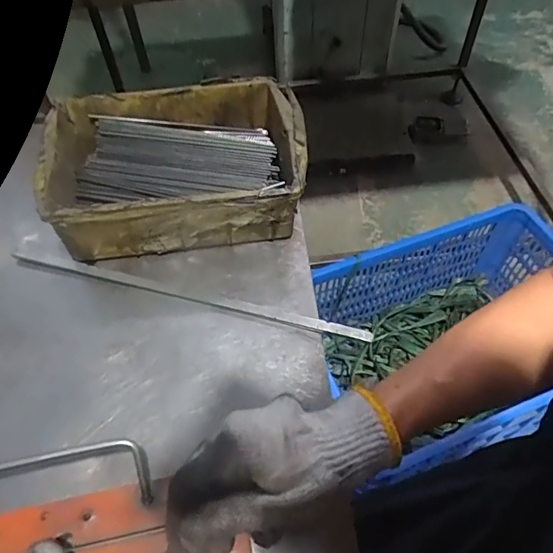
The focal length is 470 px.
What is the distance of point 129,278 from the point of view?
17.86 inches

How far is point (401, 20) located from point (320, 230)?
3.108ft

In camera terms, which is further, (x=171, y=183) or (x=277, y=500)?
(x=171, y=183)

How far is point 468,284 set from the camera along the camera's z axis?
1198 mm

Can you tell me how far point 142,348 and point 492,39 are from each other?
1.904 metres

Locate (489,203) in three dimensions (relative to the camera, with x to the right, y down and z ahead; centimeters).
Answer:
(66.5, -22.8, 146.6)

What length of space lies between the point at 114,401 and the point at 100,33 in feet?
4.309

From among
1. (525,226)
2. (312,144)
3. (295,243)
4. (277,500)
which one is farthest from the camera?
(312,144)

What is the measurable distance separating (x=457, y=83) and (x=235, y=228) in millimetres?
1373

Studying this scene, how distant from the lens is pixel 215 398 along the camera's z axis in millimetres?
394

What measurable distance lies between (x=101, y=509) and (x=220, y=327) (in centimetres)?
17.0

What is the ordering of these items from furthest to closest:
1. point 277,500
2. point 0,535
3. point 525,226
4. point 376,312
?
point 376,312 → point 525,226 → point 0,535 → point 277,500

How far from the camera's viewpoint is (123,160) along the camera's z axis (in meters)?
0.516

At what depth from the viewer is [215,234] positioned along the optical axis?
469mm

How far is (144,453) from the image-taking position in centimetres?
36.7

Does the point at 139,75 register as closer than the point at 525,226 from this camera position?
No

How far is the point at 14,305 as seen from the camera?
1.443 feet

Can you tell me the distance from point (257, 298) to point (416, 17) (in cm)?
170.4

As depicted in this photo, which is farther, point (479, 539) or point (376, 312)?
point (376, 312)

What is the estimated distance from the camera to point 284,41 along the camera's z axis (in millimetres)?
1506

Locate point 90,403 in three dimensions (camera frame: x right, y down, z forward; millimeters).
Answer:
(-155, 105, 391)

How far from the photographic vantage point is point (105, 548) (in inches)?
12.67

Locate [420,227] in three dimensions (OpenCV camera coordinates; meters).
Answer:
(0.438, -0.148, 1.427)
